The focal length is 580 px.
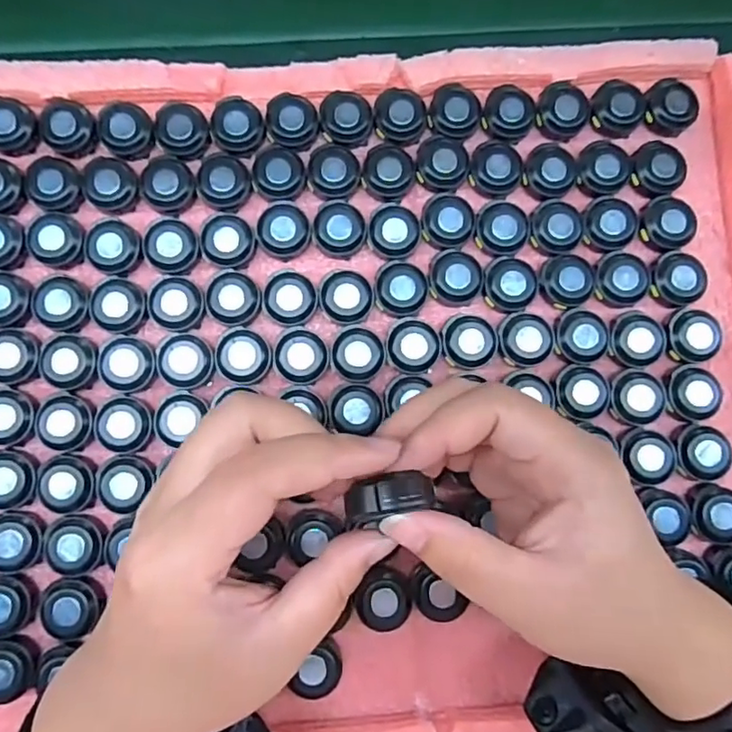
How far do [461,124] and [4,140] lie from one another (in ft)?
0.825

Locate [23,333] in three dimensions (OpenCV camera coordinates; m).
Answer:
(-0.182, -0.017, 0.304)

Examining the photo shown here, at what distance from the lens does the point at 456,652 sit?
306mm

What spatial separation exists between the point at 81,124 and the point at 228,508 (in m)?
0.257

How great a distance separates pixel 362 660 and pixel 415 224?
23.3cm

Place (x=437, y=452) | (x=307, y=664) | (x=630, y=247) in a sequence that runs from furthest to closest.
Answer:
(x=630, y=247)
(x=307, y=664)
(x=437, y=452)

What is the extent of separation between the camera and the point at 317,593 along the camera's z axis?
0.188 metres

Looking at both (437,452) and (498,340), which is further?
(498,340)

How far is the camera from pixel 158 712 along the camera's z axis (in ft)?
0.611

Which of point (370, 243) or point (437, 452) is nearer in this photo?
point (437, 452)

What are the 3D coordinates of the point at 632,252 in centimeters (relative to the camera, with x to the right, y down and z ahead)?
(15.1, -6.4, 32.8)

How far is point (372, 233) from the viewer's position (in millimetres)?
317

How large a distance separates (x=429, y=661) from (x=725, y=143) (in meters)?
0.333

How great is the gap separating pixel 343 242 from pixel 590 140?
15.6 centimetres

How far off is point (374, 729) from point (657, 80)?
38.4 centimetres

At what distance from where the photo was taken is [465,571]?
18.5 cm

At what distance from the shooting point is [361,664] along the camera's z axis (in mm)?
304

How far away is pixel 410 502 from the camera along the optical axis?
18.3 centimetres

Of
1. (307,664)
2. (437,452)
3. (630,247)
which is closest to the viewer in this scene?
(437,452)

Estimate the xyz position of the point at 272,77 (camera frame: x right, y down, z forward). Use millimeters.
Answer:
(-53, -165, 327)

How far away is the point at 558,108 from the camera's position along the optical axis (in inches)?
12.78

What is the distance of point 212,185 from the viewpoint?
0.312 metres

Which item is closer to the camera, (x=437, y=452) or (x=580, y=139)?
(x=437, y=452)
